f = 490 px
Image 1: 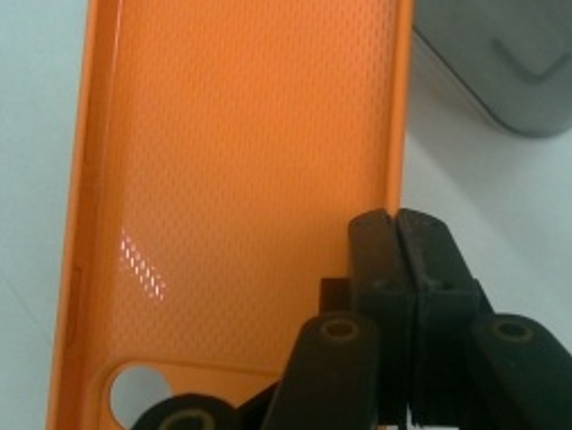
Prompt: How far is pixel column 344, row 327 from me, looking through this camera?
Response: 0.070 m.

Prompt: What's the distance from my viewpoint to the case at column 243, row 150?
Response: 0.104 m.

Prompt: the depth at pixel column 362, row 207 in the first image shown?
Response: 0.099 m.

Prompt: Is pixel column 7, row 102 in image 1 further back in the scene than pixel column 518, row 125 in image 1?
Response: Yes.

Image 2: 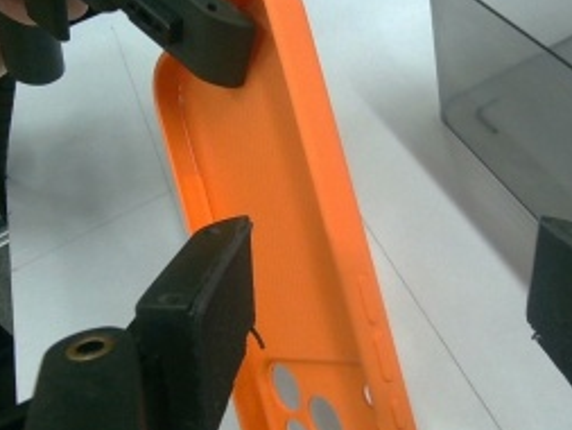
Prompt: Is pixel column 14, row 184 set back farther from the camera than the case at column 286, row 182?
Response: Yes.

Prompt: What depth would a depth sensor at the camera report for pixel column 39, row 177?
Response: 0.363 m.

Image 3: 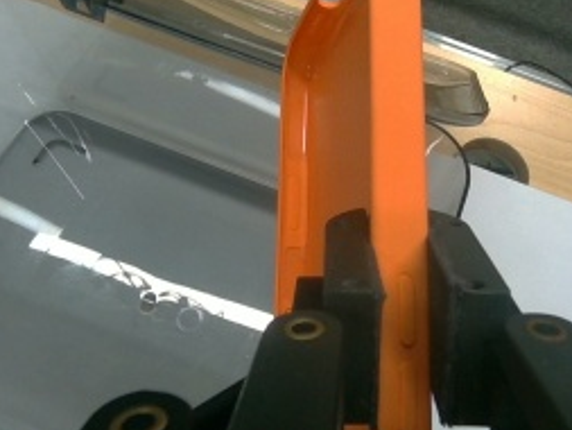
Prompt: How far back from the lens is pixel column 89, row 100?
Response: 0.302 m.

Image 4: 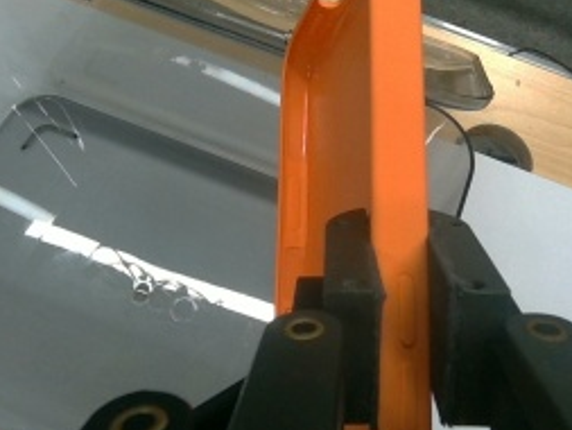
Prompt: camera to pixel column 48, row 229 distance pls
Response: 0.258 m.

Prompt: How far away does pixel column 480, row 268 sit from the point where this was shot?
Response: 0.078 m.

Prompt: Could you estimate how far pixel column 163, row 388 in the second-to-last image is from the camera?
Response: 0.235 m.

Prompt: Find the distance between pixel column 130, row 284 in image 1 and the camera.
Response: 0.106 m.

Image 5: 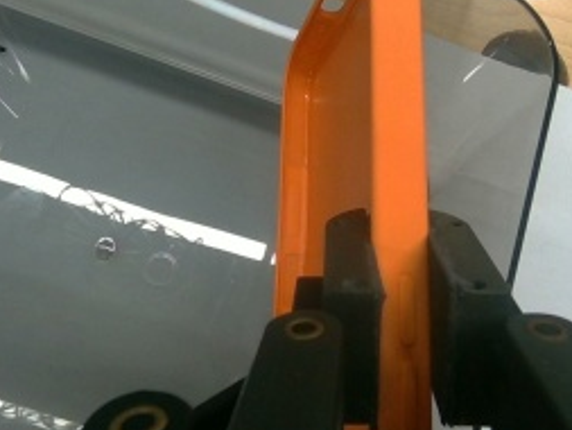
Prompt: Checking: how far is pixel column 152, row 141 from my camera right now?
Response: 0.210 m.

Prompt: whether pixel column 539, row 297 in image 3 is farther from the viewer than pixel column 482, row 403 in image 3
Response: Yes.

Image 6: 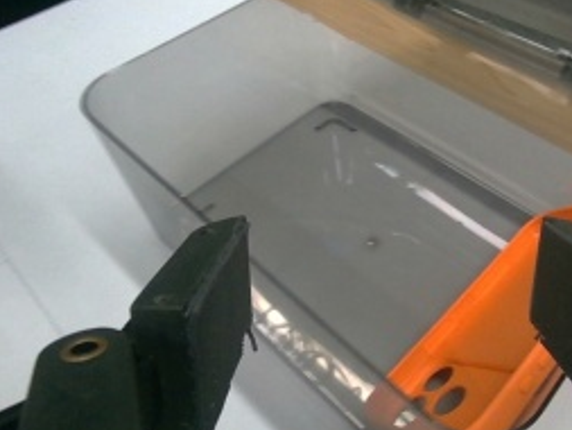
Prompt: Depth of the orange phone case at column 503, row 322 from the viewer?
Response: 0.226 m.

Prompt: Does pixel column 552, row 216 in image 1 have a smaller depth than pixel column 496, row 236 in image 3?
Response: Yes.

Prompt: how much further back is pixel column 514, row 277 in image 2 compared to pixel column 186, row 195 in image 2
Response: 0.041 m.

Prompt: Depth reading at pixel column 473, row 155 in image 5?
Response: 0.213 m.

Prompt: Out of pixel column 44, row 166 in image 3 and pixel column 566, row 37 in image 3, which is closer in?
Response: Pixel column 44, row 166 in image 3.

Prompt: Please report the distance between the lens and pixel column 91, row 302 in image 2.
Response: 0.287 m.

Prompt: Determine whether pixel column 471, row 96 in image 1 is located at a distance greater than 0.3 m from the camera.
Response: No.

